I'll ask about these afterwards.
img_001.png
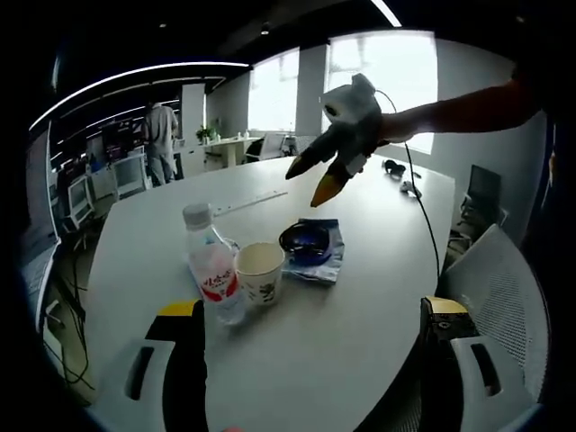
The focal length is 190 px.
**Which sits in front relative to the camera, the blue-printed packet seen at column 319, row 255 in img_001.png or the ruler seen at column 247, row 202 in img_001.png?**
The blue-printed packet.

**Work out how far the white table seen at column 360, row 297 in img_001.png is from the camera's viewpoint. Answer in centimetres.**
29.2 cm.

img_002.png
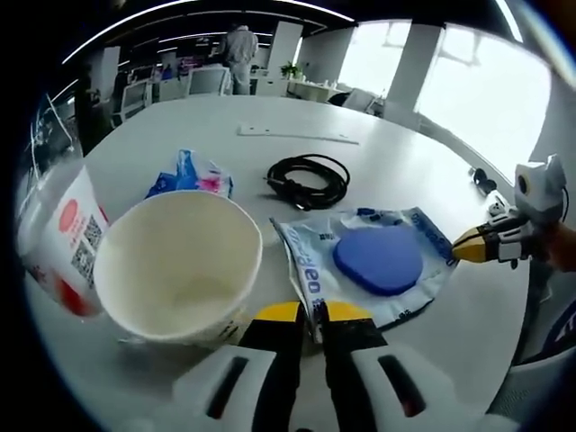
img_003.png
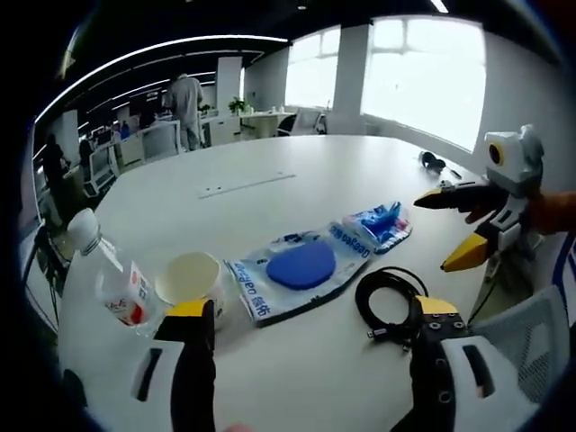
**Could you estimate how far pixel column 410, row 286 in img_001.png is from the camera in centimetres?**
30.8 cm.

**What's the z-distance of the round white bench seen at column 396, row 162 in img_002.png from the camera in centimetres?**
41.7 cm.

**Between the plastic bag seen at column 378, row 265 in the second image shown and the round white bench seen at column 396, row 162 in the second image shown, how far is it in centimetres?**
35.3 cm.

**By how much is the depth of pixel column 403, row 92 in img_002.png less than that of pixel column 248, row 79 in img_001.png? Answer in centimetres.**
149.8 cm.

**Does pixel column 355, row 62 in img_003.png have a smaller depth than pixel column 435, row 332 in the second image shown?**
No.

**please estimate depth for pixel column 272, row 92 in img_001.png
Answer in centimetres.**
333.0 cm.

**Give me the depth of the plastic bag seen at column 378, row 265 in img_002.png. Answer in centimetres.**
16.1 cm.

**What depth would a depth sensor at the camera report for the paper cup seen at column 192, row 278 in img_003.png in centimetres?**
16.7 cm.

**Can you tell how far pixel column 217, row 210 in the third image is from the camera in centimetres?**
39.2 cm.

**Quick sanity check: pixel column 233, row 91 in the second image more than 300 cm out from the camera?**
No.

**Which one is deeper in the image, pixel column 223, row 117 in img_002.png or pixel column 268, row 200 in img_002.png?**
Pixel column 223, row 117 in img_002.png.

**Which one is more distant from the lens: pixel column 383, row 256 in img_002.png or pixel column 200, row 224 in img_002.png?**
Pixel column 383, row 256 in img_002.png.

